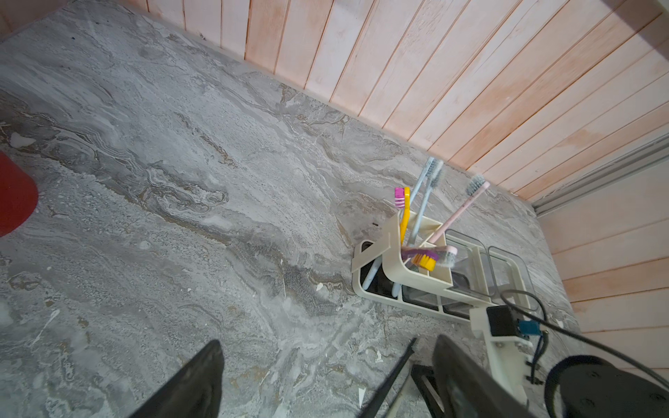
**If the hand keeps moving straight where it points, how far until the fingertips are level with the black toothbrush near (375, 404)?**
9.4 cm

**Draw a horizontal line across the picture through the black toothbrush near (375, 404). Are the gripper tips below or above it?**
above

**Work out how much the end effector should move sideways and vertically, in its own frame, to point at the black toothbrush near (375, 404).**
right 5.7 cm, down 23.4 cm

